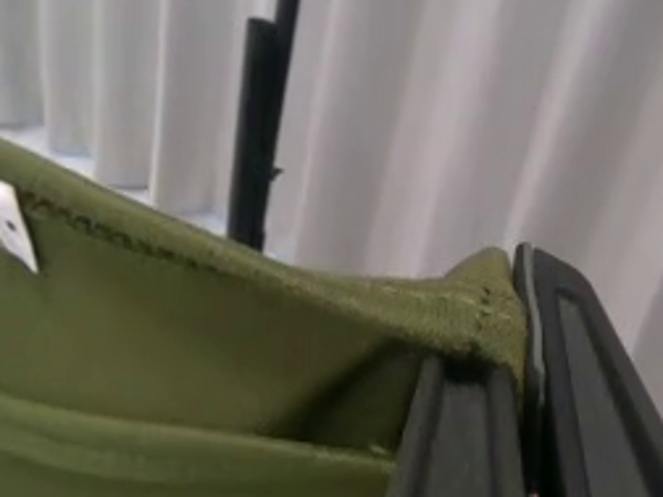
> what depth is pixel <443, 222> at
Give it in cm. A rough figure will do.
149 cm.
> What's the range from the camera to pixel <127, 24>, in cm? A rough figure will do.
177 cm.
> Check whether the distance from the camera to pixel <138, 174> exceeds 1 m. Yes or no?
Yes.
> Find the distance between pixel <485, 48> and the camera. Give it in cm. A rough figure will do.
133 cm.
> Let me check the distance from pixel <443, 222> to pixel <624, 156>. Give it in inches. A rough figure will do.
14 in.
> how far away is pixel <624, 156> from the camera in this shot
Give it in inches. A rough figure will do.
50 in.
